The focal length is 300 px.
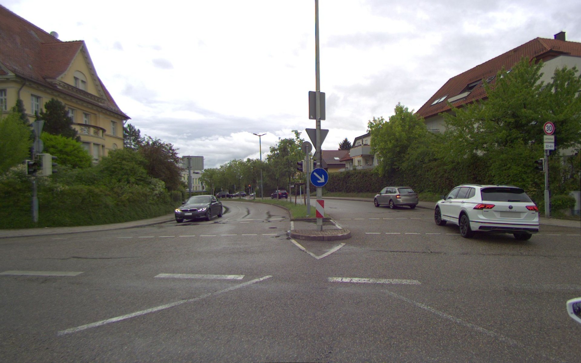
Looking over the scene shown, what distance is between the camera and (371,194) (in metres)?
32.8

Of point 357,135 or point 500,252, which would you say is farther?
point 357,135

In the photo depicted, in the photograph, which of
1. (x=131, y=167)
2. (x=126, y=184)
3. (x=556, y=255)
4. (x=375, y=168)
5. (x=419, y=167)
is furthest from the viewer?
(x=375, y=168)

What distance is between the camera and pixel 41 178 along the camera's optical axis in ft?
42.6

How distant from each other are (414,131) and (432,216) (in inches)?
680

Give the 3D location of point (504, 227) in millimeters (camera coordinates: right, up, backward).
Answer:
(5906, -1186, -8323)

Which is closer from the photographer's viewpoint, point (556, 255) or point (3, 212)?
point (556, 255)

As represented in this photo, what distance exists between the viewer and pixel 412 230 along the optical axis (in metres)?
10.1

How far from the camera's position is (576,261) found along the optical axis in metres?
6.15

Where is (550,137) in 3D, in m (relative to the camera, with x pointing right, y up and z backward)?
(12.22, 2.09, -14.12)

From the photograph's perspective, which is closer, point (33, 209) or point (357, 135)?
point (33, 209)

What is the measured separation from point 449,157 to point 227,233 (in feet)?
60.7

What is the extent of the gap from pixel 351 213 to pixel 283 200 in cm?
1247

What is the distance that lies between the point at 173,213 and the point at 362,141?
107 feet

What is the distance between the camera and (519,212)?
8301mm

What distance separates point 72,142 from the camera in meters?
20.7

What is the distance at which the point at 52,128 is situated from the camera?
2247cm

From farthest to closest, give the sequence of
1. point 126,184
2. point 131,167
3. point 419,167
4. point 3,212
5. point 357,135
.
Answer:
1. point 357,135
2. point 419,167
3. point 131,167
4. point 126,184
5. point 3,212

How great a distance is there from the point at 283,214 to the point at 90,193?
37.9ft

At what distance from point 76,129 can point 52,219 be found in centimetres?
1833

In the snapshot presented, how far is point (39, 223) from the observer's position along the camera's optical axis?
1235cm

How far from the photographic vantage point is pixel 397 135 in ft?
96.8

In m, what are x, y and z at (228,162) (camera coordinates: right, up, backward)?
(-10.82, 3.37, -50.44)
